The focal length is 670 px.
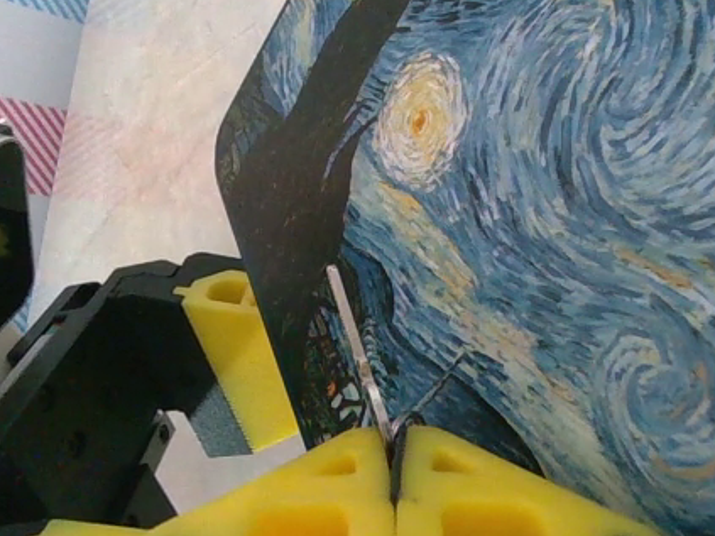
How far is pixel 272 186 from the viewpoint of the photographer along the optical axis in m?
0.15

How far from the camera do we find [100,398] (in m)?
0.17

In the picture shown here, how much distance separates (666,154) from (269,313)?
3.66 inches

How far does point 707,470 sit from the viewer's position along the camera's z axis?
7.2cm

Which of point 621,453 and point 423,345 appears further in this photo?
point 423,345

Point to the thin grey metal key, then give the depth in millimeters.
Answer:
(362, 376), 115 millimeters

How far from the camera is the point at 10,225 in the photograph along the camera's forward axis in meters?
0.14

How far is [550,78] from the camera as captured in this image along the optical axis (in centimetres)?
9.2

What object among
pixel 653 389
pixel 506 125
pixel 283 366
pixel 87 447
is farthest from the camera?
pixel 87 447

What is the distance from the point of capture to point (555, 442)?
88 millimetres

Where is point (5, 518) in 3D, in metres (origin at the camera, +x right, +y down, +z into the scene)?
(-0.078, 0.055, 0.154)

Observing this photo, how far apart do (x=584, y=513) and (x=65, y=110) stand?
2.260 feet

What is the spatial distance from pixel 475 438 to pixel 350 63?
0.248 feet

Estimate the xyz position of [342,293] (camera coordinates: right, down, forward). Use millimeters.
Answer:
(-3, 5, 127)

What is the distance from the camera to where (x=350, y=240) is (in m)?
0.13

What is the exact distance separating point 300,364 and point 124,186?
1.181 ft

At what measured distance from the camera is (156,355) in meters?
0.19

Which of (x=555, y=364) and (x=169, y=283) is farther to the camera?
(x=169, y=283)
